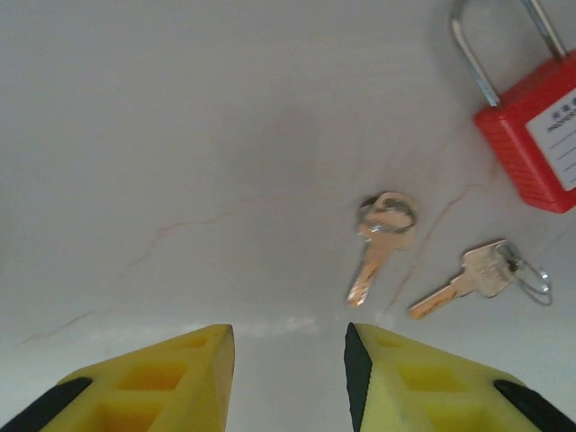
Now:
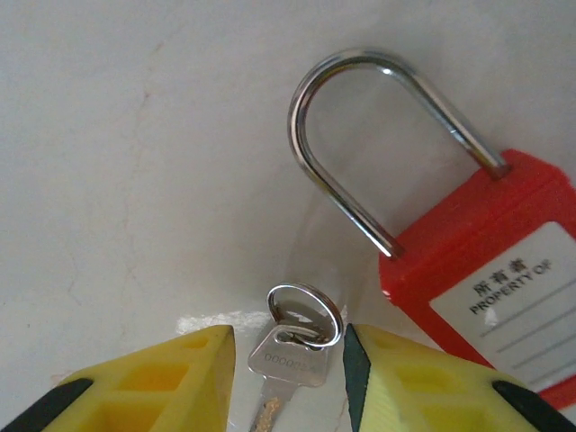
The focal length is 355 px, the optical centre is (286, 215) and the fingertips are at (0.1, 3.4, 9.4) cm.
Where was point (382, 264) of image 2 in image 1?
[485, 114]
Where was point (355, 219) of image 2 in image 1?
[479, 80]
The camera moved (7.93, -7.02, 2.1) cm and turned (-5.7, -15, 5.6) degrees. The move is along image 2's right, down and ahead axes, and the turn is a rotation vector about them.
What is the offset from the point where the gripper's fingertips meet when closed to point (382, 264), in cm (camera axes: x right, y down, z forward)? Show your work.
Match in image 1: (485, 114)
Lens distortion: small
Corrected for the turn = (485, 114) rotated by (5.7, 15, -5.6) degrees = (628, 17)
Parallax in y = 17 − 264 = -247 px
Pixels from centre = 17 − 215 = -198 px
Depth = (focal length × move down − pixels from centre × move ahead) / parallax = (355 × (-7.02) − (-198) × 2.1) / (-247) = (-2492.1 − (-415.8)) / (-247) = -2076.3 / (-247) = 8.4 cm
Right of the camera = (x − centre x) × depth / focal length = (382 − 286) × 8.4 / 355 = 2.3 cm
Down from the camera = (y − centre y) × depth / focal length = (264 − 215) × 8.4 / 355 = 1.2 cm
From the fingertips = (right, down, depth) − fingertips = (2.3, 1.2, 8.4) − (0.1, 3.4, 9.4) = (2.2, -2.2, -1.0) cm
Would closing now pinch that exact spot? no
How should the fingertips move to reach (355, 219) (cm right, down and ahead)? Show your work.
Match in image 1: (479, 80)
Lens distortion: small
Corrected for the turn = (479, 80) rotated by (5.7, 15, -5.6) degrees = (618, -26)
Parallax in x = 618 − 355 = 263 px
Pixels from centre = 618 − 286 = 332 px
Depth = (focal length × move right − pixels from centre × move ahead) / parallax = (355 × 7.93 − 332 × 2.1) / 263 = (2815.15 − 697.2) / 263 = 2117.95 / 263 = 8.1 cm
Right of the camera = (x − centre x) × depth / focal length = (355 − 286) × 8.1 / 355 = 1.6 cm
Down from the camera = (y − centre y) × depth / focal length = (219 − 215) × 8.1 / 355 = 0.1 cm
From the fingertips = (right, down, depth) − fingertips = (1.6, 0.1, 8.1) − (0.1, 3.4, 9.4) = (1.5, -3.3, -1.3) cm
Would closing now pinch that exact spot? no
